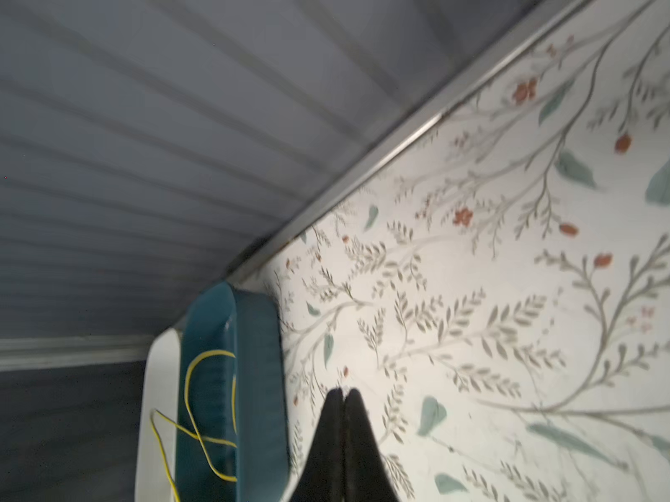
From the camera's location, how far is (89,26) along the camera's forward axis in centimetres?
17.9

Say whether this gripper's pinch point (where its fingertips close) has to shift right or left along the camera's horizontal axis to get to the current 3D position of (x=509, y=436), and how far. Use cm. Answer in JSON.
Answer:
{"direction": "right", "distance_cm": 10.7}

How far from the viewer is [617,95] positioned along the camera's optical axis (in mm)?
159

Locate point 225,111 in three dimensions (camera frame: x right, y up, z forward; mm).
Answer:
(-96, 114, 248)

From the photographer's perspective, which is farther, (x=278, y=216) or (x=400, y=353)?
(x=278, y=216)

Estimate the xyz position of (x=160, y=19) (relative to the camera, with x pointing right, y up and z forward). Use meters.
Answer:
(-0.112, 0.140, 0.183)

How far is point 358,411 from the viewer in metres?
0.081

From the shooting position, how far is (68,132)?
237mm

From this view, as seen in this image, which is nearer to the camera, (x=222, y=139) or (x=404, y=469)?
(x=404, y=469)

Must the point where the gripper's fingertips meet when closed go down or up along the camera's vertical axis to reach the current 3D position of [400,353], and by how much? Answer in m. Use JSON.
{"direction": "down", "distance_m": 0.032}

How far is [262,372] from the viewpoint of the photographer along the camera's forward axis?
313 millimetres

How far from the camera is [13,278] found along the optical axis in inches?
16.01

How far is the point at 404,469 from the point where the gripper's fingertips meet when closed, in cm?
17.3

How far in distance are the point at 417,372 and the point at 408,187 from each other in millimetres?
148

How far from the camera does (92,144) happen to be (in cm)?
25.1

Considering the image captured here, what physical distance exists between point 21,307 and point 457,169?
68.6cm

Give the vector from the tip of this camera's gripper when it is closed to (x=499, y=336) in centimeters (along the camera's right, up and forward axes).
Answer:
(10.8, -0.5, 9.0)

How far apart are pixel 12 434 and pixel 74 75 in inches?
28.68

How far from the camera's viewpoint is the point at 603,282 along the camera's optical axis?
15.2 cm

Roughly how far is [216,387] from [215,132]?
33.1 cm

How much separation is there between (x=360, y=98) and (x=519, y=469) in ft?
0.943

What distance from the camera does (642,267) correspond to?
142 mm

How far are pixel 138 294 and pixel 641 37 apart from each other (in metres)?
0.683

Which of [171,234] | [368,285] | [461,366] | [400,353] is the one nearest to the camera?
[461,366]

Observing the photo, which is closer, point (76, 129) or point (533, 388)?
point (533, 388)

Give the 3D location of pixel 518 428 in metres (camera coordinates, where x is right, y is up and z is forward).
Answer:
(0.113, -0.102, 0.171)

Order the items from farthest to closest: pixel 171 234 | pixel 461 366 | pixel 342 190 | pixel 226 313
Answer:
pixel 226 313 → pixel 171 234 → pixel 342 190 → pixel 461 366
